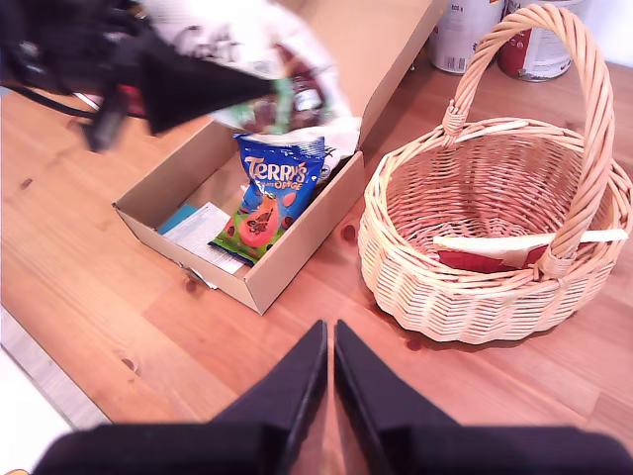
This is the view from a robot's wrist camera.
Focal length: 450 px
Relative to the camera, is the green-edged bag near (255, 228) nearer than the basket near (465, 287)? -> No.
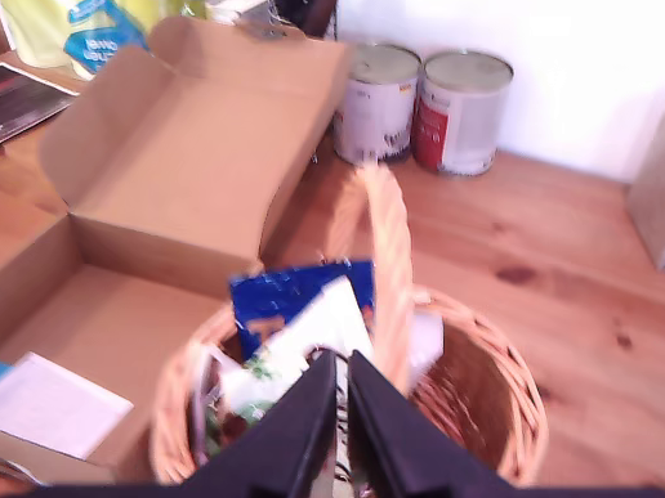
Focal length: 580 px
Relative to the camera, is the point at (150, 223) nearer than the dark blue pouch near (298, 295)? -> No.
